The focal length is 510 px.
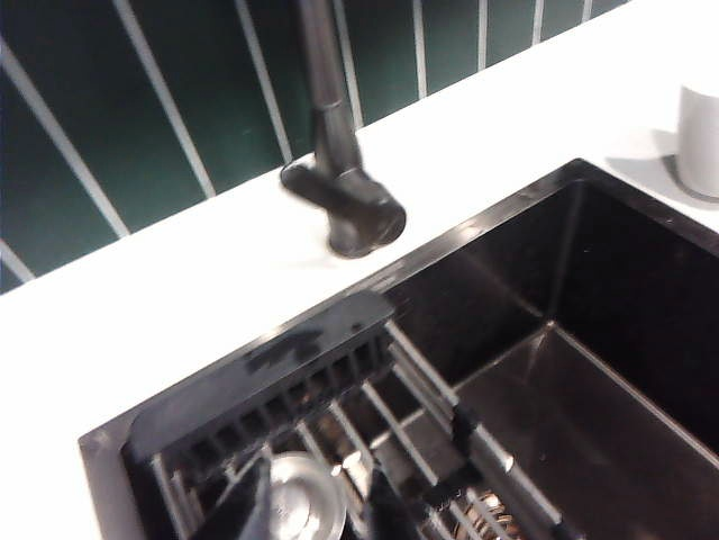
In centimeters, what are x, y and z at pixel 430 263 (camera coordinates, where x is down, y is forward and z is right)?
(-0.6, 43.4, 5.3)

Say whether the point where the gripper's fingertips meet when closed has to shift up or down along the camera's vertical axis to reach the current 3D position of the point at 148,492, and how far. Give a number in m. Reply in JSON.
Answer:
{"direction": "down", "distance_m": 0.109}

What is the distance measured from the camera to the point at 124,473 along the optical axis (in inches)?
13.38

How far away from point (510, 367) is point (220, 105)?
0.414 m

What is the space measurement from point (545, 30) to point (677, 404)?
411 millimetres

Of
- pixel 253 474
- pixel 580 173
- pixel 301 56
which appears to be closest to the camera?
pixel 253 474

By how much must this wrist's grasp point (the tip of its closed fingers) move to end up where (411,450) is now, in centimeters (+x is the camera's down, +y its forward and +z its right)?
(10.2, 30.4, 4.3)

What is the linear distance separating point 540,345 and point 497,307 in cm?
11.0

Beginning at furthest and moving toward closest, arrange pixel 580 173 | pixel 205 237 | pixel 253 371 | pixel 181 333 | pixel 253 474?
pixel 580 173 > pixel 205 237 > pixel 181 333 > pixel 253 371 > pixel 253 474

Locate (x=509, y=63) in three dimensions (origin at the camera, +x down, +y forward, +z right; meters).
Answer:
(-0.223, 0.550, 0.151)

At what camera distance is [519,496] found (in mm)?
324

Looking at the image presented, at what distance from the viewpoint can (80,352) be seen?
423 mm

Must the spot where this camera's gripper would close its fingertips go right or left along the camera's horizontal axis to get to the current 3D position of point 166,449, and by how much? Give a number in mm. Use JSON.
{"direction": "left", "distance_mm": 129}

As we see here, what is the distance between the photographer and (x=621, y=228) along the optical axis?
467mm

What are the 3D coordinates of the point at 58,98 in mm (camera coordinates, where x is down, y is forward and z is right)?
(-115, 340, -206)

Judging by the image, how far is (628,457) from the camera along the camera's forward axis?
508mm

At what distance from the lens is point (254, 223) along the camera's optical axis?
0.473 metres

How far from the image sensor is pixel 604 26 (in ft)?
1.934

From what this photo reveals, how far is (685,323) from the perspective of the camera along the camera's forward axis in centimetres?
45.5

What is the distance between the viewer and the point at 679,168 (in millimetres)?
465

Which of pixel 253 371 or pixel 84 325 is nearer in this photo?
pixel 253 371

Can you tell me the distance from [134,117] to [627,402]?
0.538m

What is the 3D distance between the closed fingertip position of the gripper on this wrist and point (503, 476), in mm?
274

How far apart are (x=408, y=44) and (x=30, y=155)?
31.9 centimetres

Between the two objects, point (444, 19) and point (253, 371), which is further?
point (444, 19)

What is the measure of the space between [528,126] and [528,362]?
10.46 inches

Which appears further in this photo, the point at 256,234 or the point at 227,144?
the point at 256,234
